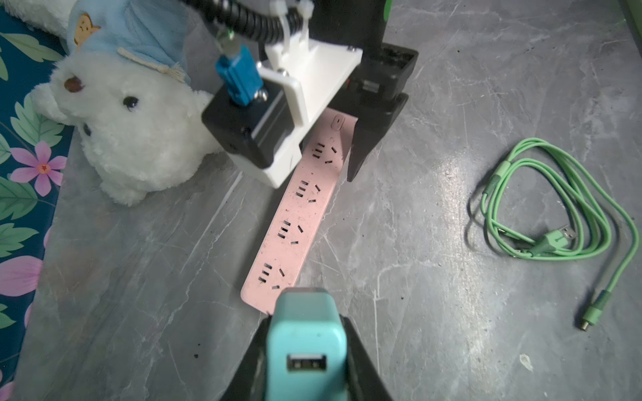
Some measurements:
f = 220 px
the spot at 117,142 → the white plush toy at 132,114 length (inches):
1
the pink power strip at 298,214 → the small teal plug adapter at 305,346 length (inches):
6
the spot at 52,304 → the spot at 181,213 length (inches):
7
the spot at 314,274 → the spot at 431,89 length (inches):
10
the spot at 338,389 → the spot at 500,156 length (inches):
11
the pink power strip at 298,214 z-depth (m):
0.23
